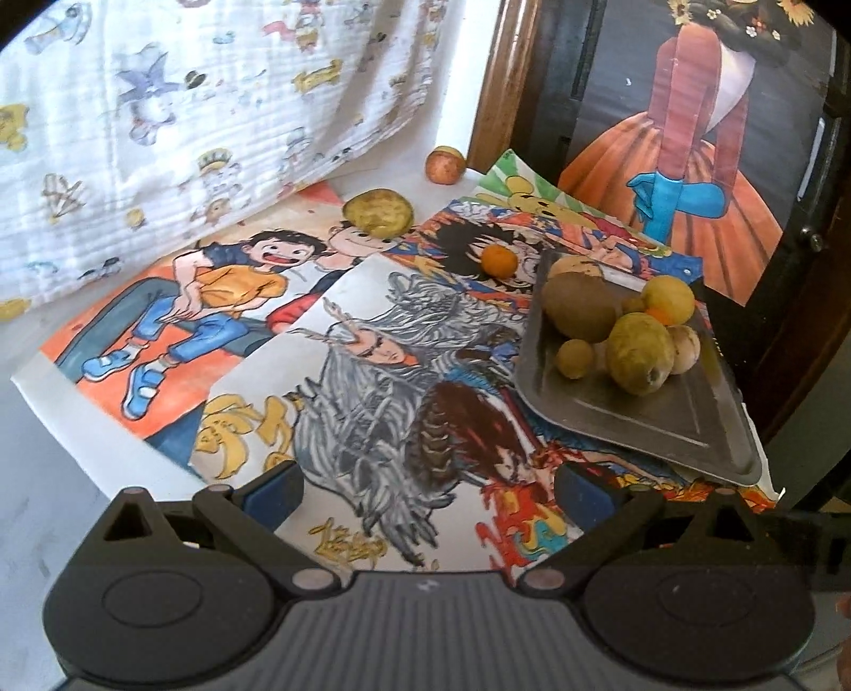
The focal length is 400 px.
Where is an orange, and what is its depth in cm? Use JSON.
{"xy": [499, 261], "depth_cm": 35.7}
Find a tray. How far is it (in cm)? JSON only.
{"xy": [665, 426], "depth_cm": 24.5}
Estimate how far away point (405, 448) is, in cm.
18.5
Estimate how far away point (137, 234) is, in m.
0.21
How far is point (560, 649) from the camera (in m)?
0.04
